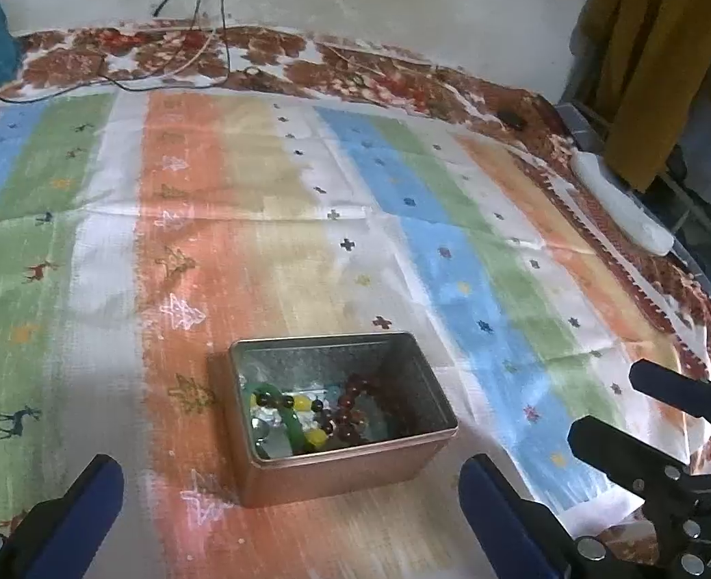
Give me the depth of the spot at pixel column 263, row 453.
a: 22.7 cm
b: 44.9 cm
a
From the camera's point of view, which is nearer: the spot at pixel column 550, row 75 or the spot at pixel column 403, row 511?
a: the spot at pixel column 403, row 511
b: the spot at pixel column 550, row 75
a
the depth at the spot at pixel column 228, row 407?
a: 39.7 cm
b: 27.9 cm
b
Is the spot at pixel column 380, row 330 nearer the camera than the spot at pixel column 450, row 432, or is it the reverse?
a: the spot at pixel column 450, row 432
b: the spot at pixel column 380, row 330
a
What's the depth to the spot at pixel column 395, row 81?
a: 54.2 cm
b: 29.2 cm
c: 100.7 cm
d: 186.8 cm
c
